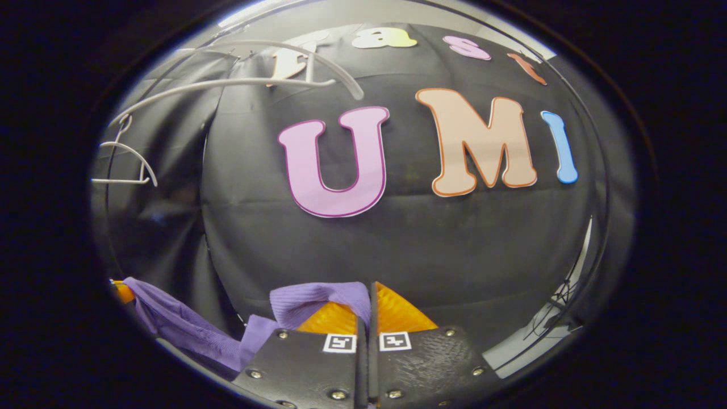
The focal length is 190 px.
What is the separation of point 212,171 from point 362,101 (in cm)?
52.3

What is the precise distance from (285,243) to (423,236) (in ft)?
1.109

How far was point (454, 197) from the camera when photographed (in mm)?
370

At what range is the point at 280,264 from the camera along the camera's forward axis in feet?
1.412

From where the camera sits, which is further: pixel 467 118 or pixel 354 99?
pixel 354 99

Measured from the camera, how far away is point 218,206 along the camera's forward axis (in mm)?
428

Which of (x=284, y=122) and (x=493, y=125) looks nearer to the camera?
(x=493, y=125)

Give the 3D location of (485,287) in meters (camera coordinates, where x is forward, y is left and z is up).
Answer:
(0.365, -0.323, -0.236)

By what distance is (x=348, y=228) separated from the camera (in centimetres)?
40.9

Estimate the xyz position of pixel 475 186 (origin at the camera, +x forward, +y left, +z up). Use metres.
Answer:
(0.357, -0.253, 0.059)

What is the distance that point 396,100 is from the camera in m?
0.362

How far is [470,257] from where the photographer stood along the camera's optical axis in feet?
1.220

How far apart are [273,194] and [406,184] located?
0.327m

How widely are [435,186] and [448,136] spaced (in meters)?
0.135

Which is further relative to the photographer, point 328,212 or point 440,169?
point 328,212

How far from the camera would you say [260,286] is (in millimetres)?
429

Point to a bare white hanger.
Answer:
(255, 82)

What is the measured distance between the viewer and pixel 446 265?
15.04 inches

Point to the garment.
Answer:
(318, 296)
